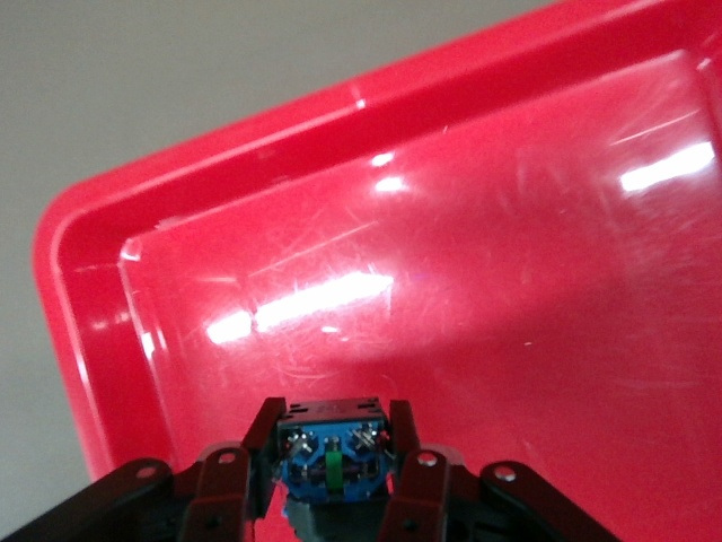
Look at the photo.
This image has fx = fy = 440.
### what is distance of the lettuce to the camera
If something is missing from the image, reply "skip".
skip

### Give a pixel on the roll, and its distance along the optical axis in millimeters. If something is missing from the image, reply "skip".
skip

### Find the black-and-blue button switch. Give the pixel, then the depth in millimeters. If something is missing from the image, reply "skip".
(334, 461), 130 millimeters

### Work out which of the spot at (0, 342) and the spot at (688, 120) is closer to the camera.
the spot at (688, 120)

### Find the red tray and give the pixel. If something is missing from the image, reply "skip".
(475, 259)

### The spot at (390, 158) is how far from the camera?
about 204 millimeters

